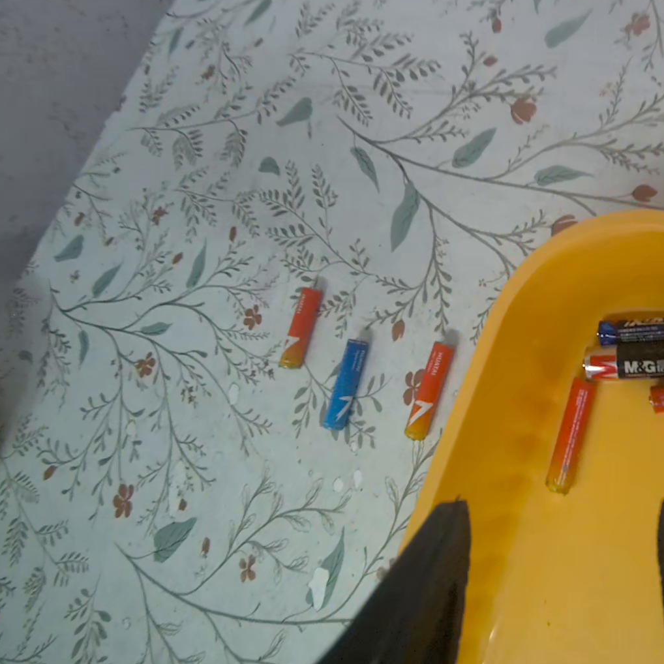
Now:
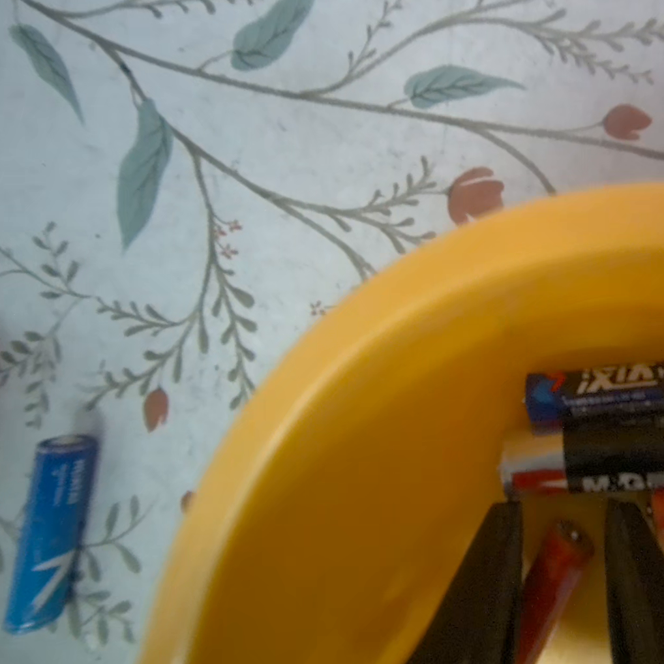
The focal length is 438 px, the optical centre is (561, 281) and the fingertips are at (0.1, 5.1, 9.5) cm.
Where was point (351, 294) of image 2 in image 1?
[501, 273]
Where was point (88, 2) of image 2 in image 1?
[387, 136]
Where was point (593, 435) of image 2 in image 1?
[631, 345]
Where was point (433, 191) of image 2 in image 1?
[544, 226]
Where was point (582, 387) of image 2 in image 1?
[626, 324]
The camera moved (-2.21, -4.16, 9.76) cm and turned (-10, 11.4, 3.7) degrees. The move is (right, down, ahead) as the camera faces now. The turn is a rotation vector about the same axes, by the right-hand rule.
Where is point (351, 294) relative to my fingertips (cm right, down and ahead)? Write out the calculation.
Match in image 1: (501, 273)
Lens distortion: small
Corrected for the turn = (501, 273) rotated by (10, -11.4, -3.7) degrees = (403, 200)
Parallax in y = 200 - 294 = -94 px
Pixels from centre = 200 - 281 = -81 px
Depth = (focal length * move down - pixels from centre * move ahead) / parallax = (438 * (-4.16) - (-81) * 9.76) / (-94) = (-1822.08 - (-790.56)) / (-94) = -1031.52 / (-94) = 11.0 cm
Right of the camera = (x - centre x) * depth / focal length = (351 - 561) * 11.0 / 438 = -5.3 cm
Down from the camera = (y - centre y) * depth / focal length = (294 - 281) * 11.0 / 438 = 0.3 cm
From the fingertips = (right, down, depth) - fingertips = (-5.3, 0.3, 11.0) - (0.1, 5.1, 9.5) = (-5.4, -4.8, 1.5) cm
Between the fingers? no
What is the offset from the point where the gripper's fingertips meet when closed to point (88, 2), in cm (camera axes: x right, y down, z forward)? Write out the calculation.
Match in image 1: (387, 136)
Lens distortion: small
Corrected for the turn = (387, 136) rotated by (10, -11.4, -3.7) degrees = (241, 39)
Parallax in x = 241 - 88 = 153 px
Pixels from centre = 241 - 561 = -320 px
Depth = (focal length * move right - pixels from centre * move ahead) / parallax = (438 * (-2.21) - (-320) * 9.76) / 153 = (-967.98 - (-3123.2)) / 153 = 2155.22 / 153 = 14.1 cm
Right of the camera: about -15.3 cm
Down from the camera: about -8.4 cm
From the fingertips = (right, down, depth) - fingertips = (-15.3, -8.4, 14.1) - (0.1, 5.1, 9.5) = (-15.4, -13.5, 4.6) cm
Between the fingers? no
